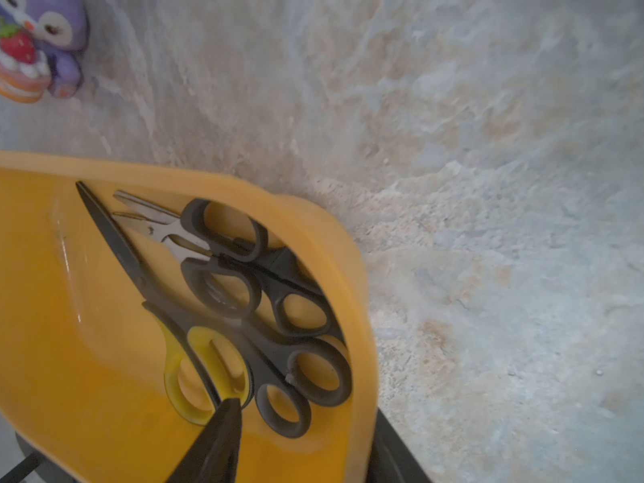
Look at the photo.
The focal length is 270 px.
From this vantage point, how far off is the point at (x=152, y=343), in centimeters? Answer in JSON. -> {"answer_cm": 18.5}
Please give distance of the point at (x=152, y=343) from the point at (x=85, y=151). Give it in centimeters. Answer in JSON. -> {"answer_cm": 12.9}
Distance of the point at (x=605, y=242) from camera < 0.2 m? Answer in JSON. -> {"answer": true}
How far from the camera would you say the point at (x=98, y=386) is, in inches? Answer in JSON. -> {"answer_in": 7.1}
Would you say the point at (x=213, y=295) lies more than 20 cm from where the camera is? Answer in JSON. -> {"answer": false}
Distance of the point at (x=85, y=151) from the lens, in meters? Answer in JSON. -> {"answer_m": 0.164}
